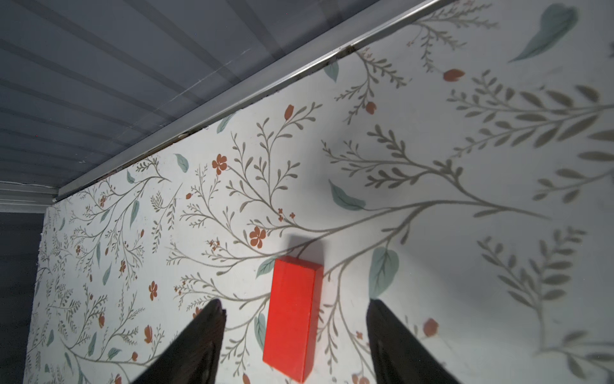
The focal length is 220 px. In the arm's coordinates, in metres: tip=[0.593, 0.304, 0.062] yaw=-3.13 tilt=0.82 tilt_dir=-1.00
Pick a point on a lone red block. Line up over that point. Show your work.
Lone red block: at (292, 316)
Going straight down, the gripper lands at: (334, 290)
Gap right in the picture ≈ -0.022 m
Gap up in the picture ≈ -0.014 m
Picture right, in the arm's axes = (cos(yaw), sin(yaw)) = (cos(-3.13), sin(-3.13)) = (-1.000, -0.012)
Picture up, in the arm's axes = (-sin(yaw), cos(yaw)) = (0.012, -1.000)
Move = gap right * picture right + gap up * picture up = -0.022 * (-1.000, -0.012) + (-0.014) * (0.012, -1.000) = (0.022, 0.014) m
Goal = tip + move = (0.593, 0.304) + (0.022, 0.014) = (0.615, 0.318) m
Length of the move = sqrt(0.022^2 + 0.014^2) = 0.026 m
Lined up before moving (within 0.02 m)? 0.026 >= 0.02, so no
